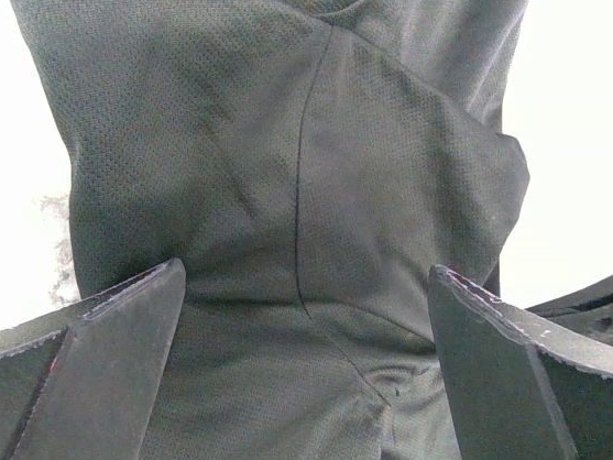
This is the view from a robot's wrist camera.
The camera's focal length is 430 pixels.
is the camera less than 230 millimetres away from the black cloth seen at <300, 153>
Write 1 for yes and 0 for no.
=> 1
is the camera less than 300 millimetres away from point <243, 379>
Write 1 for yes and 0 for no.
=> 1
is the camera less than 100 millimetres away from point <381, 332>
Write 1 for yes and 0 for no.
=> 0
is the camera less than 300 millimetres away from point <217, 300>
Write 1 for yes and 0 for no.
=> 1
is the camera less than 320 millimetres away from point <608, 310>
Write 1 for yes and 0 for no.
=> 1
is the camera less than 100 millimetres away from point <335, 382>
Write 1 for yes and 0 for no.
=> 0
If I'm looking through this camera, how far away is point <241, 95>? I need it in mm. A rough figure will do.
=> roughly 147 millimetres
50 millimetres: is point <53, 455> farther than that from the camera? Write 1 for yes and 0 for no.
=> 1
